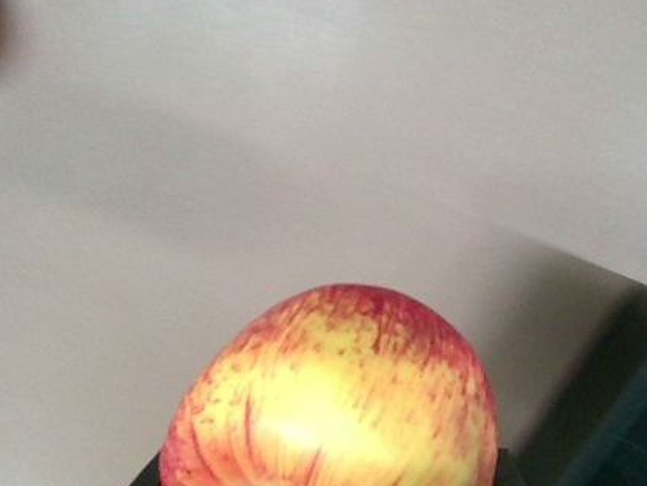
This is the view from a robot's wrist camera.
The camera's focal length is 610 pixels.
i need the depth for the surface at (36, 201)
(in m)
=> 0.431 m
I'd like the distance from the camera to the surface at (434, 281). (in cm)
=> 37.9 cm
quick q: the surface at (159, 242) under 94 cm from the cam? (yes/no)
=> yes
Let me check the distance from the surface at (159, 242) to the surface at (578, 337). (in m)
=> 0.279 m
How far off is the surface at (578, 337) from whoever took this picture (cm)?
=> 36.5 cm
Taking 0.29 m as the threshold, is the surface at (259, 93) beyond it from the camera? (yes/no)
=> yes
